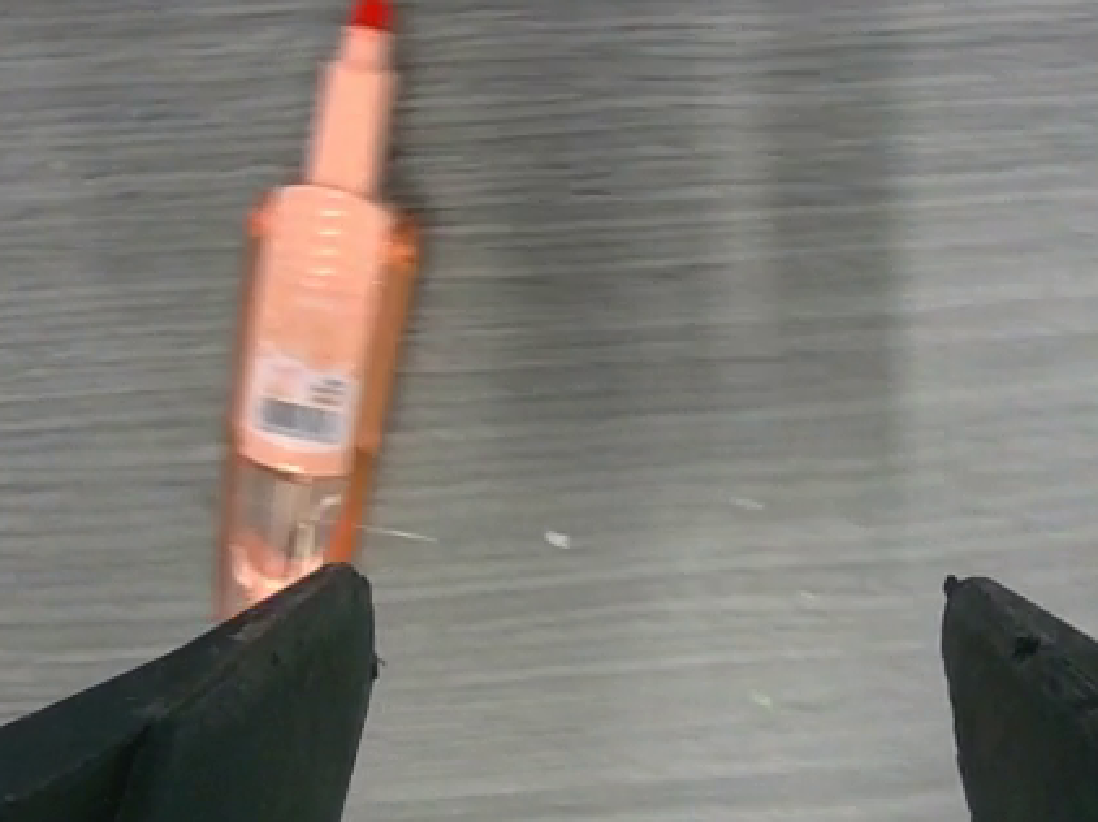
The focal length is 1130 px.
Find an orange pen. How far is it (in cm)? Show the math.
Location: (331, 253)
Opposite edges: (243, 300), (404, 316)
Size in pixels = √((404 - 243)² + (316 - 300)²) = 162 px
True size ≈ 2.6 cm
Distance = focal length · true size / size in pixels = 1130 · 2.6 / 162 = 18.1 cm
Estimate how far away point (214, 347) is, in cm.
19.9
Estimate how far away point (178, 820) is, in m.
0.089
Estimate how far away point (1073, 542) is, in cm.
21.7
